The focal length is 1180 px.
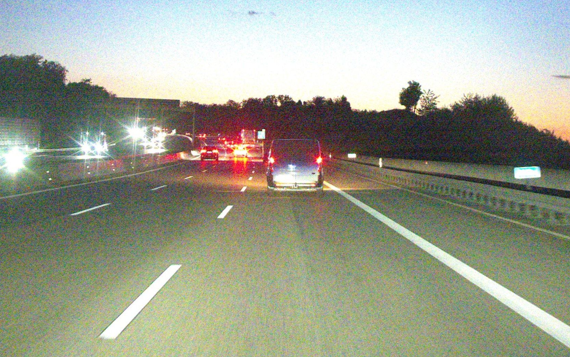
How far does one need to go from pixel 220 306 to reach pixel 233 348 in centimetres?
236

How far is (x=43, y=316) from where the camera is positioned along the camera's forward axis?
1092 centimetres

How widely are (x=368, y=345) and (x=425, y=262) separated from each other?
732 cm

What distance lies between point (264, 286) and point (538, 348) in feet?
15.2

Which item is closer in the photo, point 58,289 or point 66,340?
point 66,340

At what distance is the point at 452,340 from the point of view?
9782 mm

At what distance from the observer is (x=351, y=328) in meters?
10.4

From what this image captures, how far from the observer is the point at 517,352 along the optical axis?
9.27m

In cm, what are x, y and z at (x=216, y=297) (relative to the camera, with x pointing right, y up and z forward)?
(-72, -125, 1250)

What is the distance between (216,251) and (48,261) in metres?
2.94

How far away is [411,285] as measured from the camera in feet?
45.1

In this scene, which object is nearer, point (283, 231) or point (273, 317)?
point (273, 317)

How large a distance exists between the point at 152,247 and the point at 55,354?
386 inches

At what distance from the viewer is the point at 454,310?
11712 mm

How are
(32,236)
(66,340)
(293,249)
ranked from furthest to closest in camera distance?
(32,236)
(293,249)
(66,340)

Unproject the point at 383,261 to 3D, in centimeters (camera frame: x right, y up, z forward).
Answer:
(141, -118, 1682)

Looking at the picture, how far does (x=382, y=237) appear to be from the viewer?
2142 centimetres

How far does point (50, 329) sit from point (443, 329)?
339cm

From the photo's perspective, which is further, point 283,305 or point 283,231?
point 283,231

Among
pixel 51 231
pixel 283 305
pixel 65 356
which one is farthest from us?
pixel 51 231

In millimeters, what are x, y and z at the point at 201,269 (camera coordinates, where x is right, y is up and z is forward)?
(-1097, -1179, 15406)

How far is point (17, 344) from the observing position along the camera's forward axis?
30.6 ft

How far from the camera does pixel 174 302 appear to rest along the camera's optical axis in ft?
39.3
